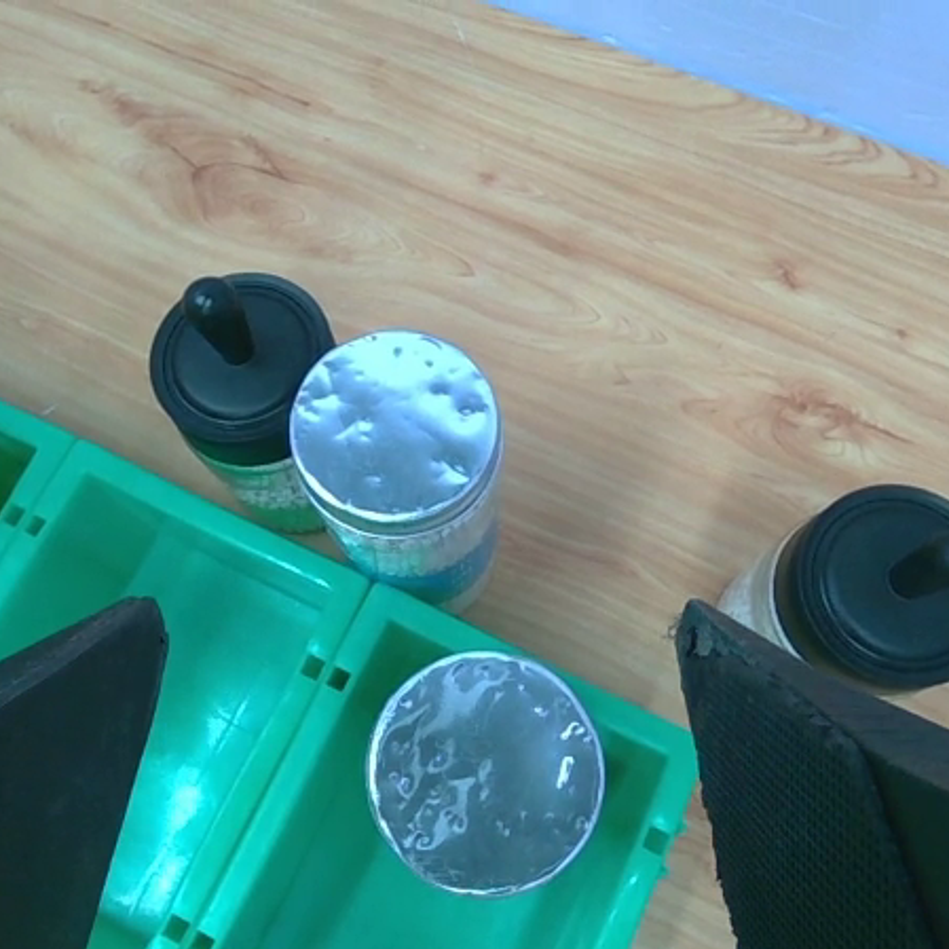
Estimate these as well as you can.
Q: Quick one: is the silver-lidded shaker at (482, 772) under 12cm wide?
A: yes
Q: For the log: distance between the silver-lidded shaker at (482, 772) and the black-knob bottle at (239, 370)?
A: roughly 6.1in
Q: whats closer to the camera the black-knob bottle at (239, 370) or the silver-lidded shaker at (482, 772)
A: the silver-lidded shaker
